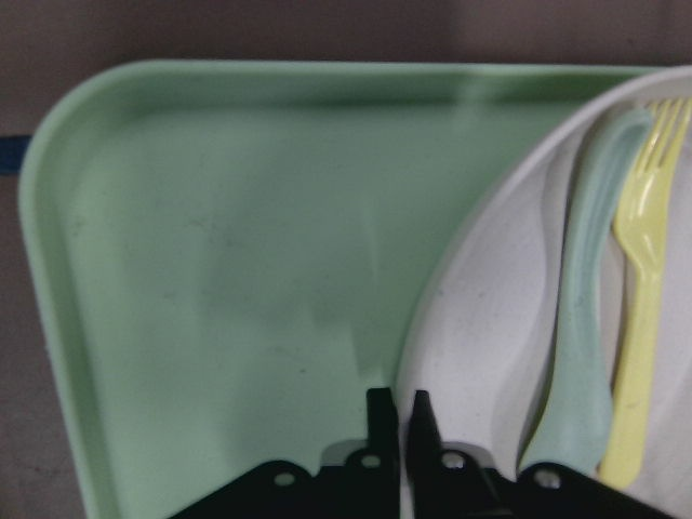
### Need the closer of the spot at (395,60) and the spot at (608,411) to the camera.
spot at (395,60)

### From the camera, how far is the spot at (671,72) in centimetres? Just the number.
16.8

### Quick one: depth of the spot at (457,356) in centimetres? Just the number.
17.7

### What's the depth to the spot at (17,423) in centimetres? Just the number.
15.6

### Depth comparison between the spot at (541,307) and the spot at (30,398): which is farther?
spot at (541,307)

